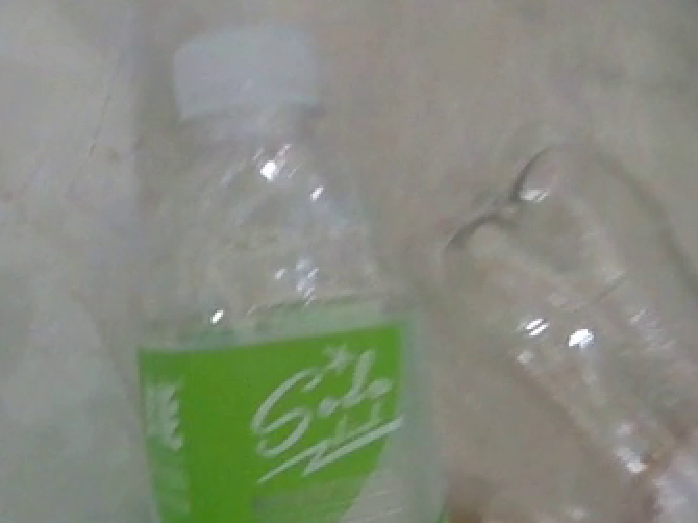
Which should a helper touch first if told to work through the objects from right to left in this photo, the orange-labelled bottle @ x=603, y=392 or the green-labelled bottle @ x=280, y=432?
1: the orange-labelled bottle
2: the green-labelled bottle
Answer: 1: the orange-labelled bottle
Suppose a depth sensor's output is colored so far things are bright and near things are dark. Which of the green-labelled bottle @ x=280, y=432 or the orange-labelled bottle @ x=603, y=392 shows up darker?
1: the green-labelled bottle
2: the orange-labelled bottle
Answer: 1: the green-labelled bottle
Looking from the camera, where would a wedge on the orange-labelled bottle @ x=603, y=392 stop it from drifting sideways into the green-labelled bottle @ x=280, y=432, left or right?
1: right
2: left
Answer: 2: left
